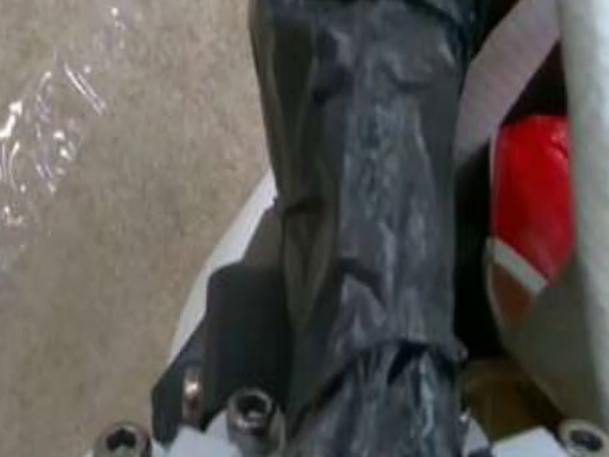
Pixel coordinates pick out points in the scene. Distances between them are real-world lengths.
As the crow flies, pixel (x=120, y=393) to pixel (x=61, y=246) is 3.1 inches.
As the crow flies, pixel (x=41, y=372) to pixel (x=39, y=207) is 3.1 inches.
As the crow flies, pixel (x=10, y=409) to pixel (x=71, y=203) is 4.1 inches.
Subtracting the depth of pixel (x=10, y=409) from that of pixel (x=62, y=88) gives 2.8 inches.
